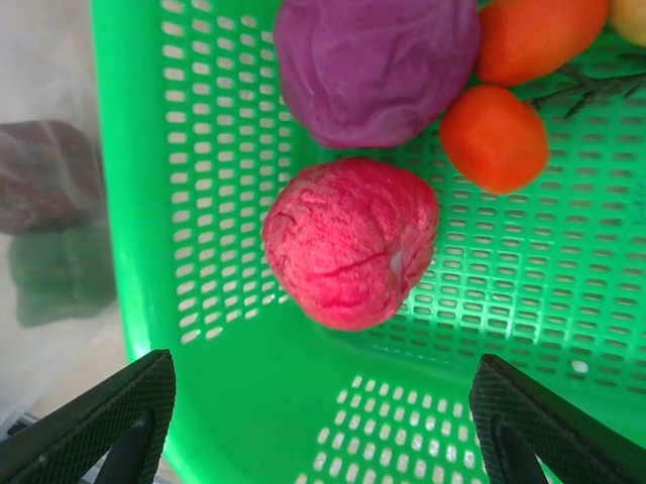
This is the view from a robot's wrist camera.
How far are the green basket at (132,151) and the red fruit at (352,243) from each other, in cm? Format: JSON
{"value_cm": 7.9}
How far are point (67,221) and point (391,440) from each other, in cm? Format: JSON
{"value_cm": 22.9}
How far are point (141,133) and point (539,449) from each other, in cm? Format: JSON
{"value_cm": 13.6}
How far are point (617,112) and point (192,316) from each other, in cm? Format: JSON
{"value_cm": 18.5}
